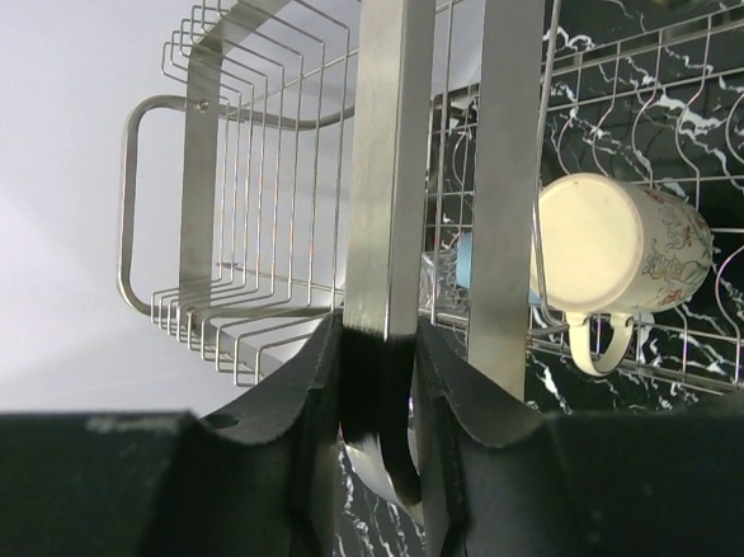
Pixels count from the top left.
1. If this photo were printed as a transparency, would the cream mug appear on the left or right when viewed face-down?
Left
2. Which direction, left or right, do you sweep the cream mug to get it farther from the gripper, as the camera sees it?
Right
